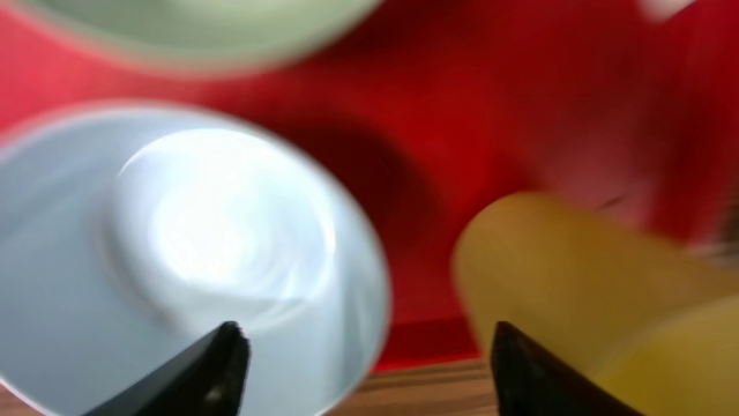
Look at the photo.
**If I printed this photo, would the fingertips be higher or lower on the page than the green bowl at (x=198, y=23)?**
lower

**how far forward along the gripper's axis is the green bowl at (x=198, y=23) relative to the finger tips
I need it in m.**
0.063 m

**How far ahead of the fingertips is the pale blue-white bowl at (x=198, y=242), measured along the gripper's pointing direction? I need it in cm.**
5.7 cm

